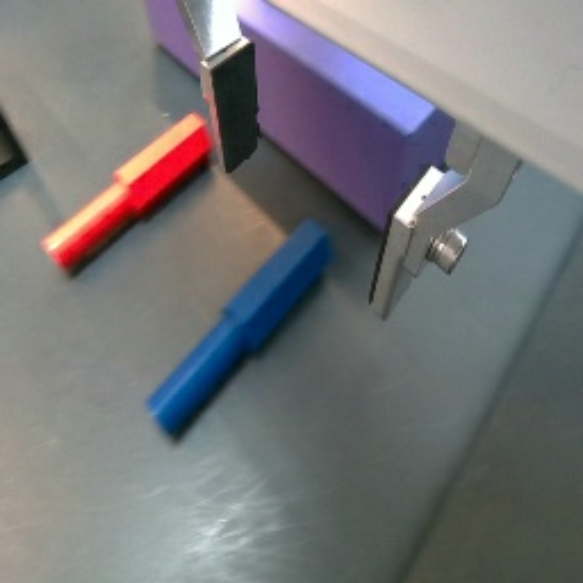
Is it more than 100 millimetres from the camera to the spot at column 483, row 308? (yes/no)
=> Yes.
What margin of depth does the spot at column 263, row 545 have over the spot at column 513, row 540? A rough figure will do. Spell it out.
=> Twenty-four millimetres.
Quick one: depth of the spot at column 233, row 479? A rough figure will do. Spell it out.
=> One hundred forty-five millimetres.
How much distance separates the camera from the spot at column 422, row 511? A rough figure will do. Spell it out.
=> One hundred forty millimetres.
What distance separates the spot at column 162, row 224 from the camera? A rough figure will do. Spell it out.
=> Two hundred five millimetres.
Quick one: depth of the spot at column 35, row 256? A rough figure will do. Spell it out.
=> One hundred ninety-five millimetres.
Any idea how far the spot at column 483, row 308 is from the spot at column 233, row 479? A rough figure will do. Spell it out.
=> One hundred thirty-eight millimetres.
